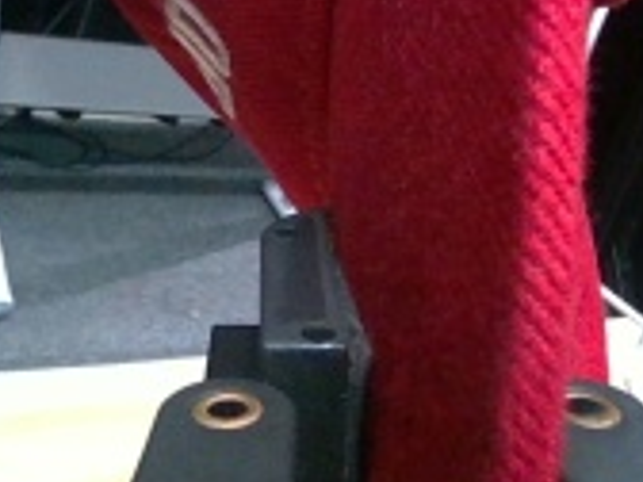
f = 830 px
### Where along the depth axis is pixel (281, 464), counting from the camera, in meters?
Roughly 0.067m from the viewpoint.

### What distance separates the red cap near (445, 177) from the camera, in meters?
It's roughly 0.073m from the lens.

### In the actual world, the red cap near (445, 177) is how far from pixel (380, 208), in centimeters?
Looks like 1.0cm.

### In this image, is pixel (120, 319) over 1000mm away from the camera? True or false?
true

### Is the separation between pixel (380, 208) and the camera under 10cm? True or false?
true

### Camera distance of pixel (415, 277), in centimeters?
Maybe 7.8cm.

